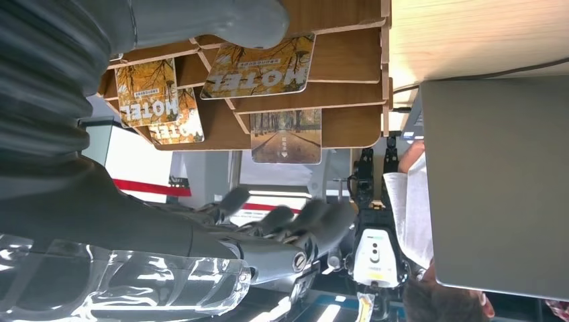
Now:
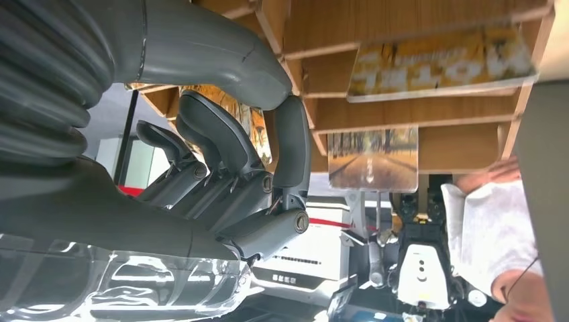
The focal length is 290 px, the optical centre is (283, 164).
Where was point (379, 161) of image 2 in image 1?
[291, 139]
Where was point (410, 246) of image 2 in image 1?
[365, 230]
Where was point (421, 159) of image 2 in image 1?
[323, 137]
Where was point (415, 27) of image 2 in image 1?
[297, 28]
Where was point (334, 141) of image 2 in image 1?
[255, 122]
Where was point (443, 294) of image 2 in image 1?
[393, 273]
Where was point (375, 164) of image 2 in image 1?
[288, 141]
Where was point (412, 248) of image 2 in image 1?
[367, 232]
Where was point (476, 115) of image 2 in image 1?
[357, 100]
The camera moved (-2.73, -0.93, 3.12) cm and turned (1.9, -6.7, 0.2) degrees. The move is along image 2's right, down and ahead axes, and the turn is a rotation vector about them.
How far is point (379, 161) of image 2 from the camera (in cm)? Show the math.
Match in image 1: (291, 139)
Lens distortion: small
Corrected for the turn = (291, 139) rotated by (-1.9, 6.7, -0.2) degrees = (325, 148)
Parallax in x = 325 - 379 = -54 px
Pixels from centre = 325 - 283 = 42 px
Depth = (focal length * move right - pixels from centre * move ahead) / parallax = (290 * (-2.73) - 42 * 3.12) / (-54) = (-791.7 - 131.04) / (-54) = -922.74 / (-54) = 17.1 cm
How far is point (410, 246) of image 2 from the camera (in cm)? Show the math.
Match in image 1: (365, 230)
Lens distortion: small
Corrected for the turn = (365, 230) rotated by (-1.9, 6.7, -0.2) degrees = (404, 243)
Parallax in x = 404 - 410 = -6 px, too small to triangulate
Depth by eye ~ 179.2 cm
